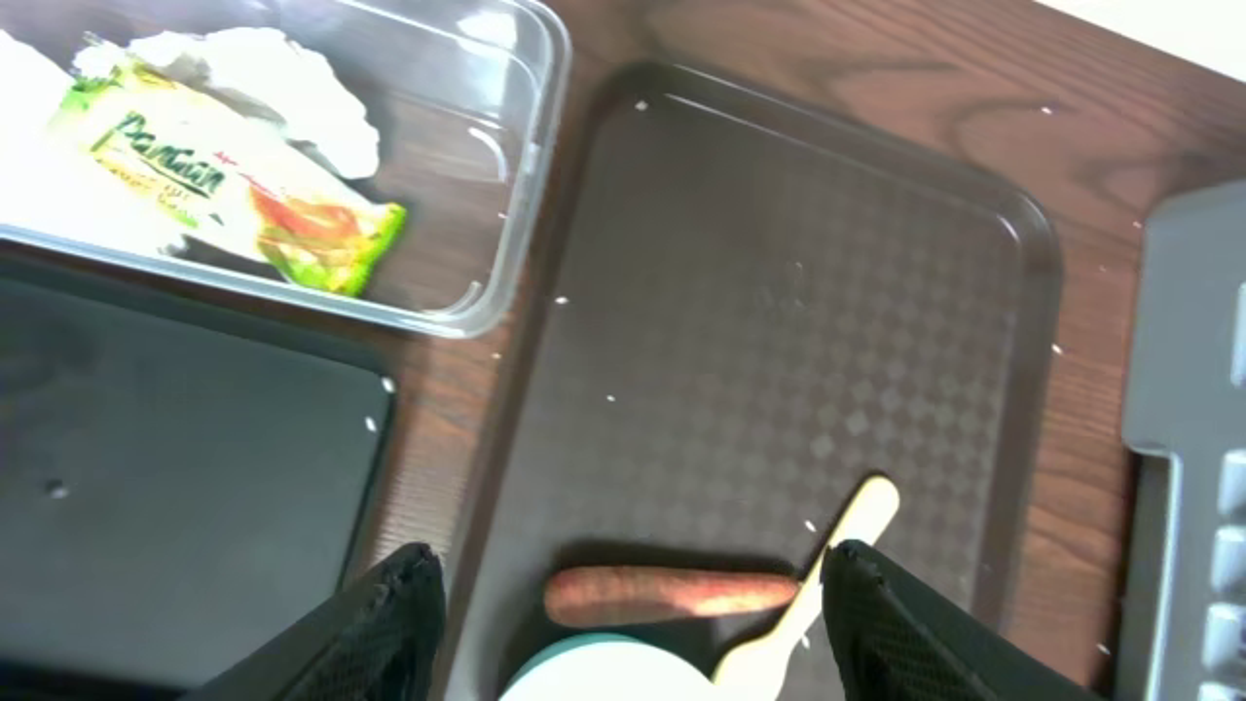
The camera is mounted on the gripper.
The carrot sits 296 mm from the camera.
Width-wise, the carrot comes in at 23 mm.
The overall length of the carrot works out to 129 mm.
